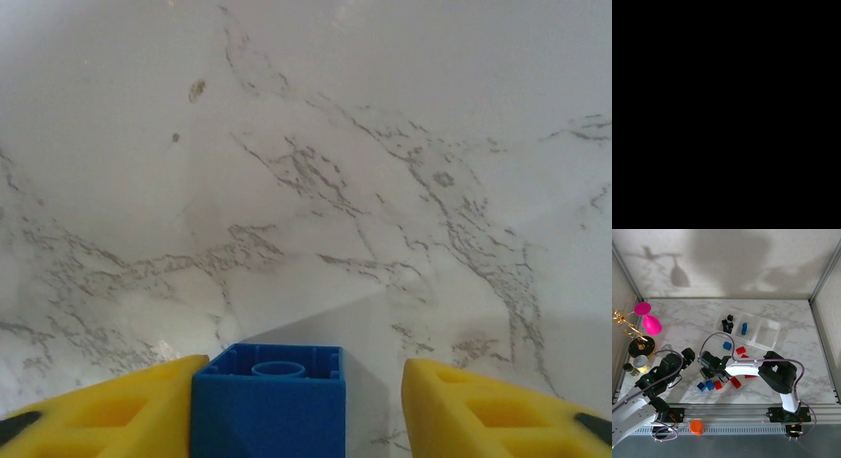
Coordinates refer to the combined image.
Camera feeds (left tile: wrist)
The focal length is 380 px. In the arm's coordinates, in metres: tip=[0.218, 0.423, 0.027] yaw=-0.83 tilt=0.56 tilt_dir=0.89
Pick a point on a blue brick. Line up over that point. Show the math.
Blue brick: at (269, 406)
Spot straight below the gripper: (308, 377)
Gap right in the image ≈ -0.006 m
Gap up in the image ≈ -0.001 m
Image right, in the arm's axes = (cos(yaw), sin(yaw)) = (cos(-0.83), sin(-0.83)) = (0.675, -0.738)
Image up, in the arm's axes = (-sin(yaw), cos(yaw)) = (0.738, 0.675)
Move = gap right × image right + gap up × image up = -0.006 × (0.675, -0.738) + (-0.001) × (0.738, 0.675) = (-0.005, 0.004) m
Goal = tip + move = (0.218, 0.423) + (-0.005, 0.004) = (0.213, 0.427) m
Length of the move = √((-0.005)² + 0.004²) = 0.006 m
Lined up already (within 0.02 m)? 0.006 < 0.02, so yes
